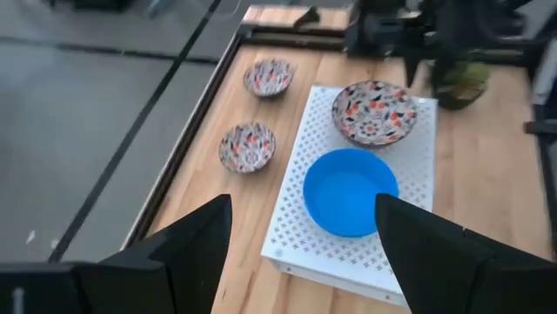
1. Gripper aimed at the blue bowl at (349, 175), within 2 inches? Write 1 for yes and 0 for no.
0
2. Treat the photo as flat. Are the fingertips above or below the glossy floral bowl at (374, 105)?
below
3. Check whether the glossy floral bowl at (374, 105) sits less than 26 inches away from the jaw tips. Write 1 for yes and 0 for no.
1
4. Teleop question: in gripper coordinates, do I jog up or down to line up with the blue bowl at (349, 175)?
down
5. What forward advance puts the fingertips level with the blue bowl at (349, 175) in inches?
11.1
